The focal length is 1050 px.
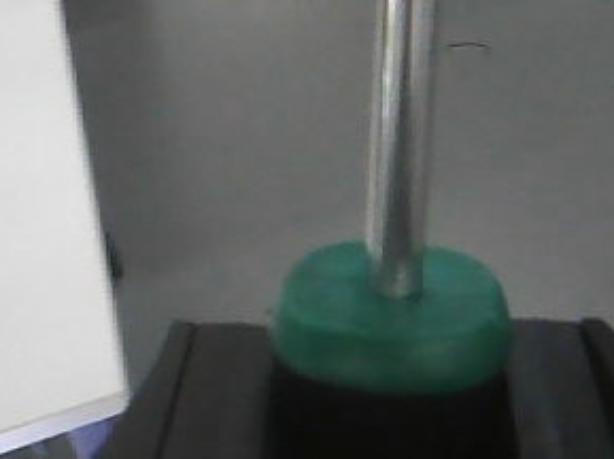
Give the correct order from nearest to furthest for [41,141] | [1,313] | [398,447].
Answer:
[398,447]
[1,313]
[41,141]

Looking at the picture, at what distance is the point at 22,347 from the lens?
1.910ft

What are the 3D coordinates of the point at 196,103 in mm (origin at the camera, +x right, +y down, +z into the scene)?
(-175, -201, 1683)

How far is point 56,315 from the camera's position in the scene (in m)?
0.593

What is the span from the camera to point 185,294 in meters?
1.481

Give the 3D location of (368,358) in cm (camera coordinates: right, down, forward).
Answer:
(0.6, 1.2, 10.0)

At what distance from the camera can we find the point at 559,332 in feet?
0.360

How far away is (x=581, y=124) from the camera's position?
1.606m

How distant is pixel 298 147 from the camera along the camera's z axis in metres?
1.611

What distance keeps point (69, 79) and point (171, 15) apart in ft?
3.708

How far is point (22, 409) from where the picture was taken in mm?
561

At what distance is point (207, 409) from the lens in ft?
0.329

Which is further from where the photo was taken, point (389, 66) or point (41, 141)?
point (41, 141)

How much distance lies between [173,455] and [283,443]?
0.012 metres

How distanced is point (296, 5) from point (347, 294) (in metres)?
1.731

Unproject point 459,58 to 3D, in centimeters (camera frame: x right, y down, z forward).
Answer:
(25.0, -28.0, 170.7)

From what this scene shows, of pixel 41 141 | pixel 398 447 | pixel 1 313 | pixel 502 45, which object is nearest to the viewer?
pixel 398 447

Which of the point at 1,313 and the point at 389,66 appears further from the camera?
the point at 1,313

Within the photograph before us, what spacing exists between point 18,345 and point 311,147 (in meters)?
1.054

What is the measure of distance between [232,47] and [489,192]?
1.660ft

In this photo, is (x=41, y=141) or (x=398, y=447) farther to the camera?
(x=41, y=141)

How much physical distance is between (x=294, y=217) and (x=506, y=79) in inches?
16.82

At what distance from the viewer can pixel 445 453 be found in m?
0.102
